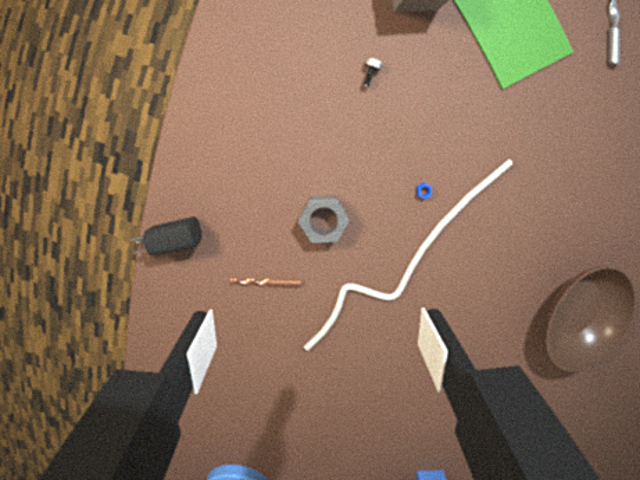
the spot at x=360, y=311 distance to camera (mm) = 396
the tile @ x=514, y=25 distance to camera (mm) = 314
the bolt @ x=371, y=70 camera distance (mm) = 323
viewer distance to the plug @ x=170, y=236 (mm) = 339
